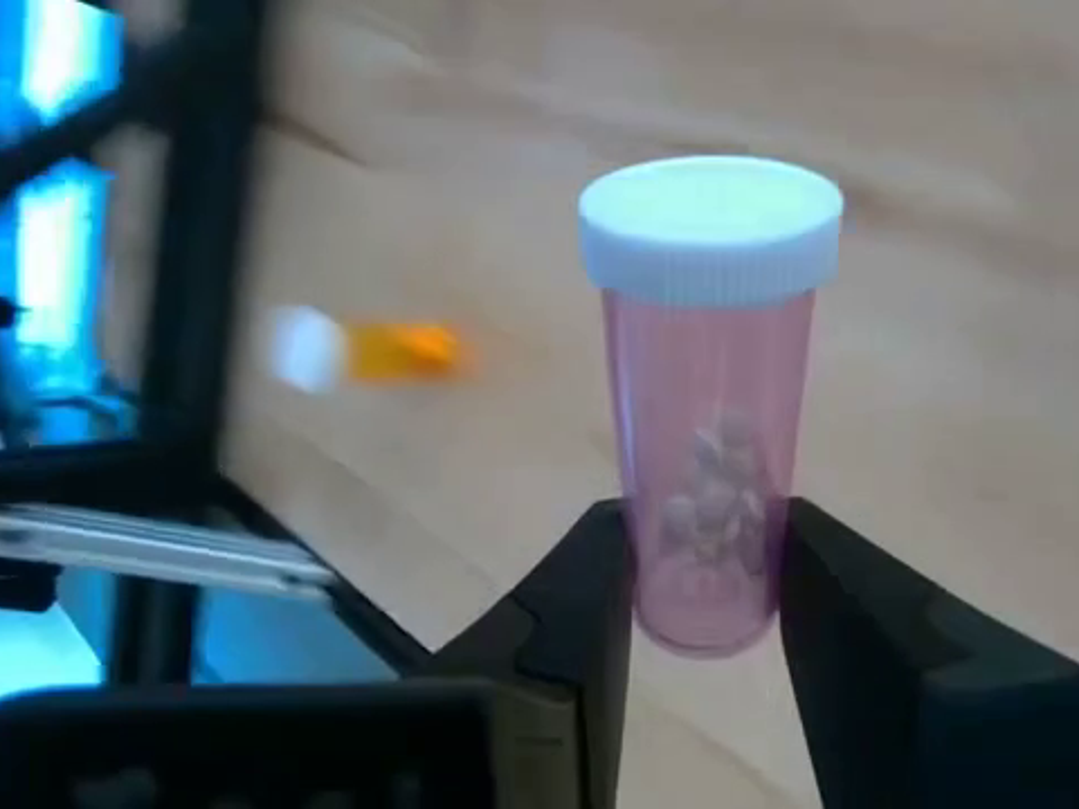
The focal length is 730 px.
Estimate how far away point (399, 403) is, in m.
0.305
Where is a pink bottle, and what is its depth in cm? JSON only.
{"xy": [709, 228], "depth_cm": 7.2}
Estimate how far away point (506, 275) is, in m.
0.266
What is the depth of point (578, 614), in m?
0.070
